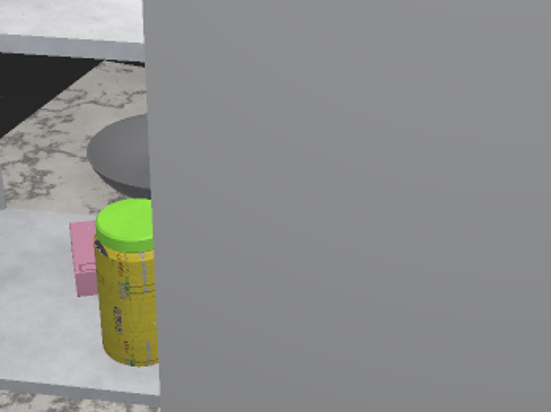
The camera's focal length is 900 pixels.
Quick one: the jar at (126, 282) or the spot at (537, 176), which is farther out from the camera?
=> The jar at (126, 282).
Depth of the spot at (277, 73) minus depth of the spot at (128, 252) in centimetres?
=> Roughly -24.9 cm.
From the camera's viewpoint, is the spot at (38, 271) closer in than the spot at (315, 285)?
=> No.
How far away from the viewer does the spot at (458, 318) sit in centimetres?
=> Roughly 52.8 cm.
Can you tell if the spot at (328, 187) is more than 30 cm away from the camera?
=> Yes.
